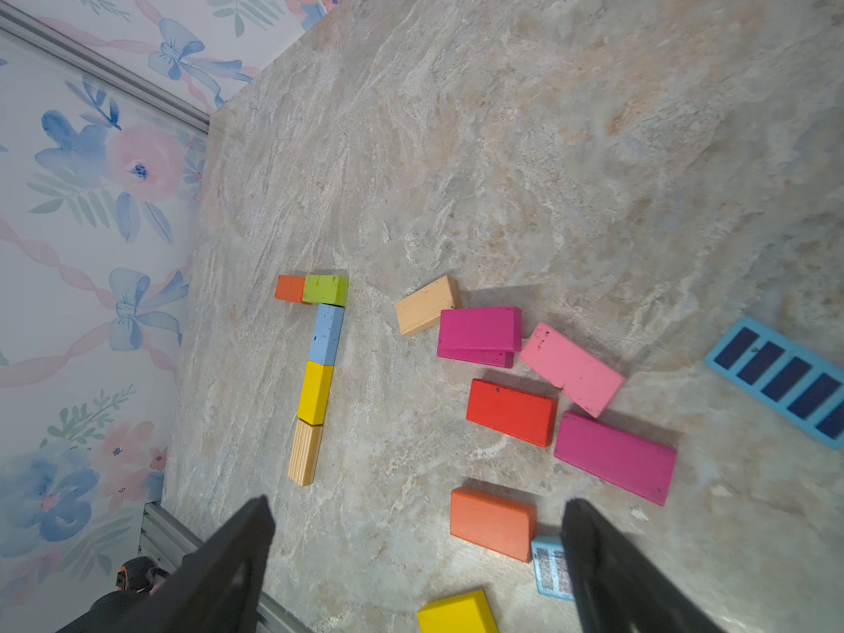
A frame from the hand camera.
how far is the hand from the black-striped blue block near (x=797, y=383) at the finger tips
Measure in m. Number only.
0.193
